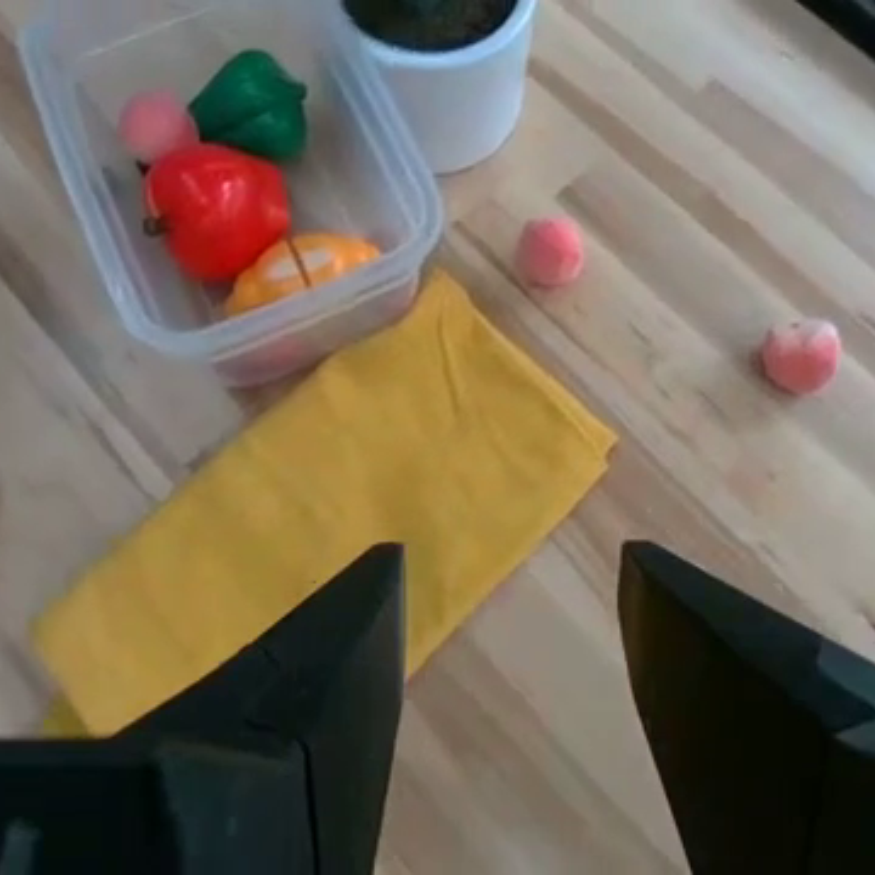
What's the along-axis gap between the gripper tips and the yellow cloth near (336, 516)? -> Approximately 20.1 cm
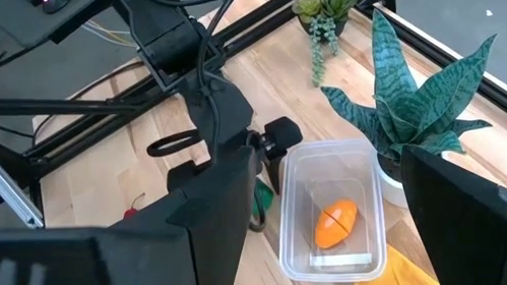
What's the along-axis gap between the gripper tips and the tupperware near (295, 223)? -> Approximately 26.0 cm
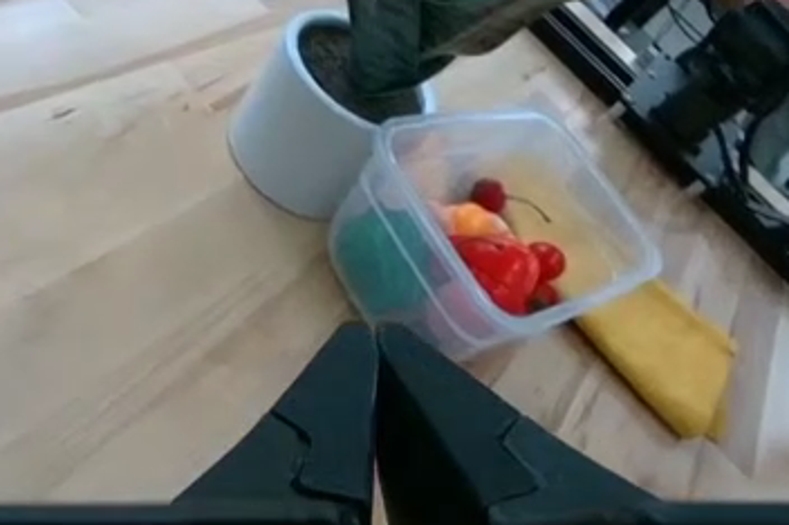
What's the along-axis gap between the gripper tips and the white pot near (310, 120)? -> Approximately 26.7 cm
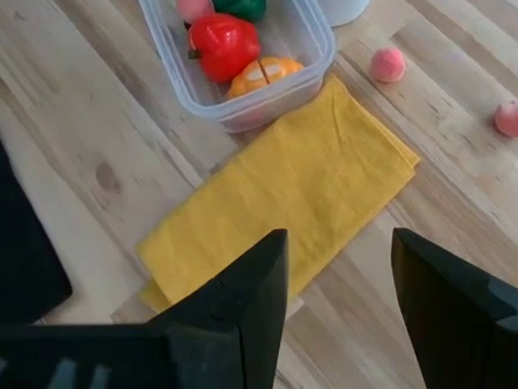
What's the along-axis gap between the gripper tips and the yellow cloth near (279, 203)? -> Approximately 20.4 cm
